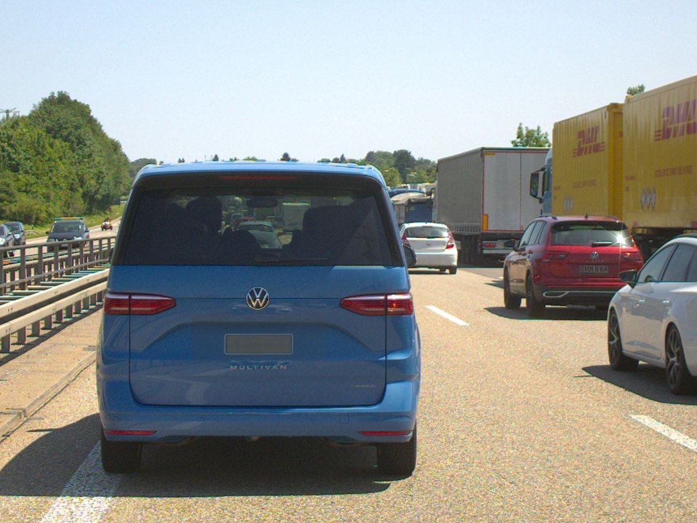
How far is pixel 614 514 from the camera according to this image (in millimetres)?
9917

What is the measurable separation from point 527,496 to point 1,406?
17.9ft

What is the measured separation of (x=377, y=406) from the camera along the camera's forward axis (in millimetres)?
10367

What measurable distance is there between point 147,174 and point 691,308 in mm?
7352

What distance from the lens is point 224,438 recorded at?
1024 cm

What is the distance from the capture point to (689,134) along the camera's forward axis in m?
33.3

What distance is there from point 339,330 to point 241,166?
1.27m

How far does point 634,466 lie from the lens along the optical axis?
1175cm

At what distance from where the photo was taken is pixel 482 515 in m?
9.67

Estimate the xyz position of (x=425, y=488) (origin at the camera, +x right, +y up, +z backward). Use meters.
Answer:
(0.44, -1.29, -10.66)

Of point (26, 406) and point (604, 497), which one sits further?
point (26, 406)

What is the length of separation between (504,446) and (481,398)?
3.33 meters

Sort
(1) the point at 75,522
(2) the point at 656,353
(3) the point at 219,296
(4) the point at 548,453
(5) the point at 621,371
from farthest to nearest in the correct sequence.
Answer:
1. (5) the point at 621,371
2. (2) the point at 656,353
3. (4) the point at 548,453
4. (3) the point at 219,296
5. (1) the point at 75,522

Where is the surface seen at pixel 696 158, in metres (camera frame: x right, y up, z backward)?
(6.08, 1.79, -32.68)

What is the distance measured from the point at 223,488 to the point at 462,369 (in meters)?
8.46

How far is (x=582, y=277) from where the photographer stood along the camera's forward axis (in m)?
28.8

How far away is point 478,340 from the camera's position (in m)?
23.4

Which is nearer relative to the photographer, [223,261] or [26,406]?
[223,261]

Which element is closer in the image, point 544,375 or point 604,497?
point 604,497

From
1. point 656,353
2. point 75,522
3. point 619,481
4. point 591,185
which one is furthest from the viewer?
point 591,185

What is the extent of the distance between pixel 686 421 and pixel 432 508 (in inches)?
195

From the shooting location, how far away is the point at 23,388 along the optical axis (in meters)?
15.9

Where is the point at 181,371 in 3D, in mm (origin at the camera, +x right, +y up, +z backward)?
(-928, -609, -10313)
